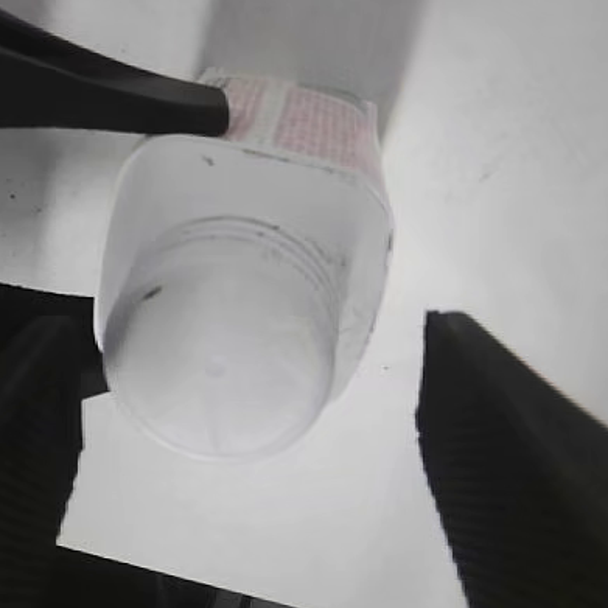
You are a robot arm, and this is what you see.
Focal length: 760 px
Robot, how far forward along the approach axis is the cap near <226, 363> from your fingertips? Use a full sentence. The fingertips would come level with the cap near <226, 363> after a forward move of 5 millimetres.
